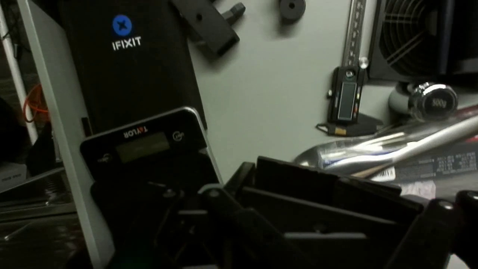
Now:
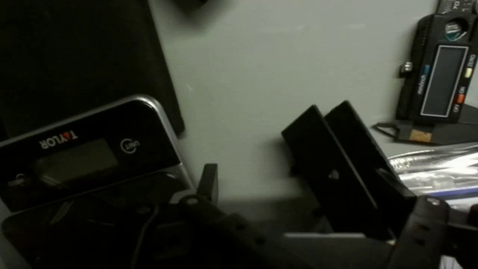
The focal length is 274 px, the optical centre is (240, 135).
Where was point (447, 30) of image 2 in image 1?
[347, 75]
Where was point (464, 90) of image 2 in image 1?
[357, 105]
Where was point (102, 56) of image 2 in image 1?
[165, 85]
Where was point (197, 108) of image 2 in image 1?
[215, 116]
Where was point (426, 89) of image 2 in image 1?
[339, 104]
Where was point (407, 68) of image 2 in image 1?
[329, 93]
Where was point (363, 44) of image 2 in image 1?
[308, 81]
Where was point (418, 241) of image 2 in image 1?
on the gripper
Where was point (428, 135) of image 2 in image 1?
[344, 130]
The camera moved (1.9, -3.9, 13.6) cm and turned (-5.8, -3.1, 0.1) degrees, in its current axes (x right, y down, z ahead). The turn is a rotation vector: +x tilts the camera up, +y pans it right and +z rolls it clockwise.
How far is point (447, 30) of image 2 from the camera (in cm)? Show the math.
In image 1: (347, 75)
Lens distortion: small
Corrected for the turn = (347, 75) rotated by (5.8, 3.1, -0.1) degrees = (368, 43)
Disparity in x = 368 - 447 = -79 px
Pixels from centre = 368 - 240 = 128 px
Depth = (focal length * move right - pixels from centre * move ahead) / disparity = (274 * 1.9 - 128 * 13.6) / (-79) = (520.6 - 1740.8) / (-79) = -1220.2 / (-79) = 15.4 cm
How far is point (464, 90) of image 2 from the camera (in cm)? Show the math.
In image 1: (357, 105)
Lens distortion: small
Corrected for the turn = (357, 105) rotated by (5.8, 3.1, -0.1) degrees = (377, 75)
Disparity in x = 377 - 464 = -87 px
Pixels from centre = 377 - 240 = 137 px
Depth = (focal length * move right - pixels from centre * move ahead) / disparity = (274 * 1.9 - 137 * 13.6) / (-87) = (520.6 - 1863.2) / (-87) = -1342.6 / (-87) = 15.4 cm
